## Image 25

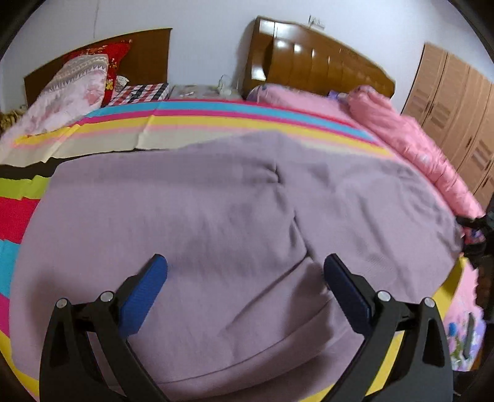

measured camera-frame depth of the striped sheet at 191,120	28.4 centimeters
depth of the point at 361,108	92.0 centimeters
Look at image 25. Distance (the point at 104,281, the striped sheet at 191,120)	26.7 centimeters
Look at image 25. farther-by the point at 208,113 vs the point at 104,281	22.5 centimeters
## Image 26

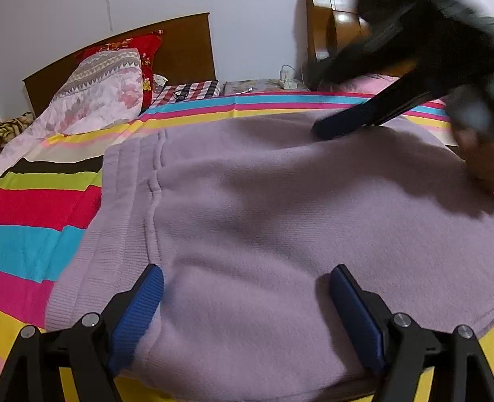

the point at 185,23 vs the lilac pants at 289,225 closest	The lilac pants at 289,225
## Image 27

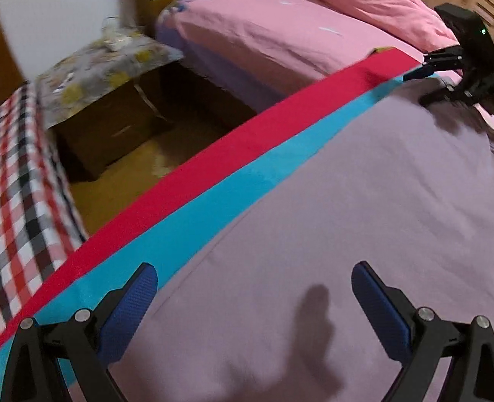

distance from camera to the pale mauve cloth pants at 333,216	15.4 centimeters
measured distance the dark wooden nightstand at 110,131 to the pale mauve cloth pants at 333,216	91.4 centimeters
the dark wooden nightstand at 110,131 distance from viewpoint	78.8 centimeters
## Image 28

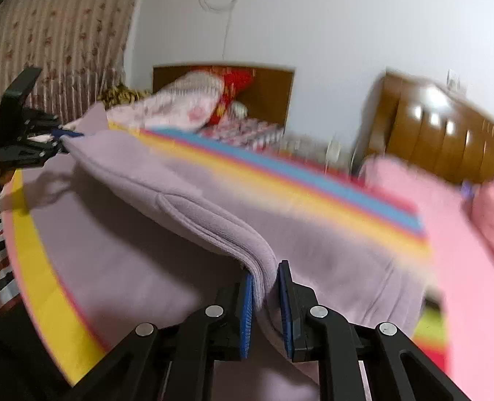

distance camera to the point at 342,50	112.5 centimeters
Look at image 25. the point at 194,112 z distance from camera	31.5 centimeters
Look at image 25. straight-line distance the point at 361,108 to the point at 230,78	97.1 centimeters
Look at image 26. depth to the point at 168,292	10.1 centimeters
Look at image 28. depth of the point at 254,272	9.4 centimeters
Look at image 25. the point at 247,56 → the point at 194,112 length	124.4 centimeters
